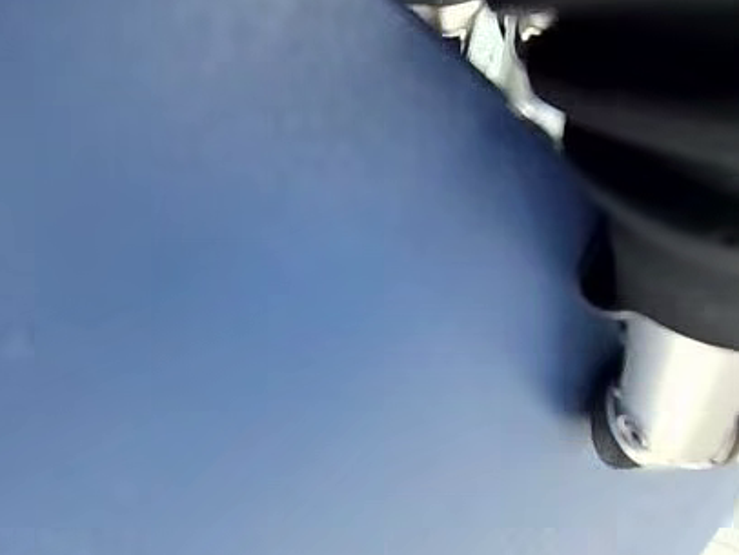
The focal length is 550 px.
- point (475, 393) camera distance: 9.2cm.
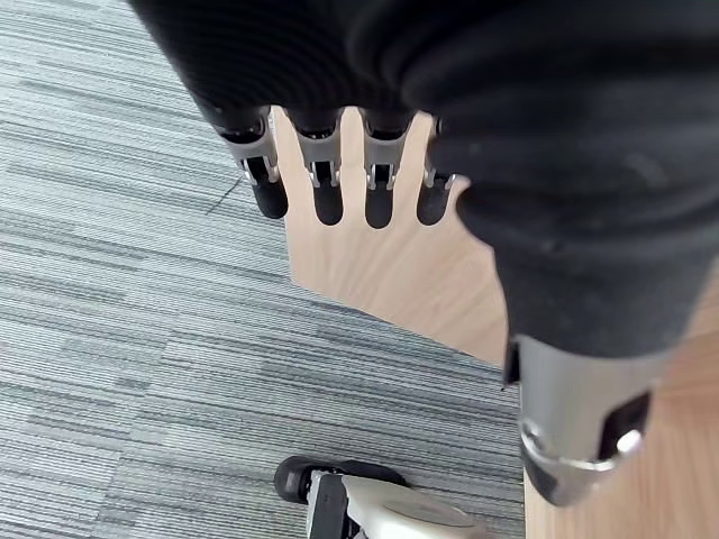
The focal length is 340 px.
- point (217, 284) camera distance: 61.1cm.
